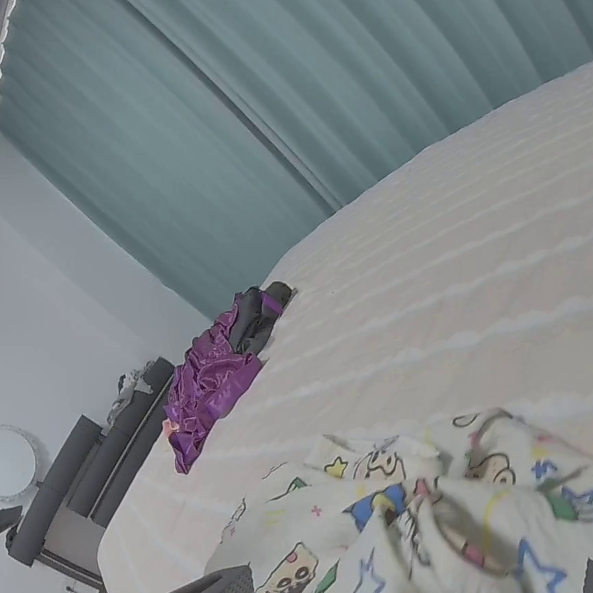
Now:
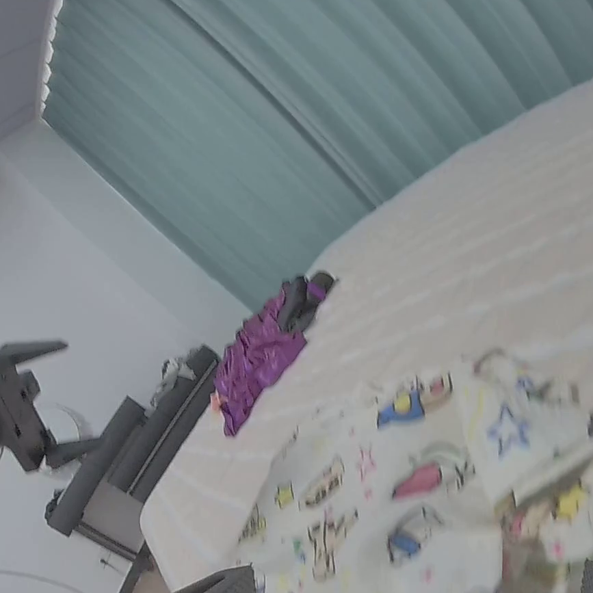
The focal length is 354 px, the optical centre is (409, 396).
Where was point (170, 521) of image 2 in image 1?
[125, 568]
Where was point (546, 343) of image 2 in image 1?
[563, 400]
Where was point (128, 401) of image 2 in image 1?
[83, 420]
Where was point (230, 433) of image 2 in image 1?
[182, 470]
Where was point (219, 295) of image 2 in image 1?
[175, 304]
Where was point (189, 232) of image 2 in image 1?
[143, 238]
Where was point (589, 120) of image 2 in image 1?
[572, 116]
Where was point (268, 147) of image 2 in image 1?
[223, 148]
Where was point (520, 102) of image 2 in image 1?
[487, 101]
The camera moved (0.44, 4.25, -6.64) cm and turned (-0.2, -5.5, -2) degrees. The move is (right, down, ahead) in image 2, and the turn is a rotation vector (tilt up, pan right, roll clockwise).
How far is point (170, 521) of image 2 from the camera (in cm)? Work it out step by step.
Same point in image 1: (125, 568)
Lens distortion: too large to triangulate
Depth ≈ 64.0 cm
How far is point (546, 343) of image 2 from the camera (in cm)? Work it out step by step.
Same point in image 1: (563, 400)
Lens distortion: too large to triangulate
Depth ≈ 24.3 cm
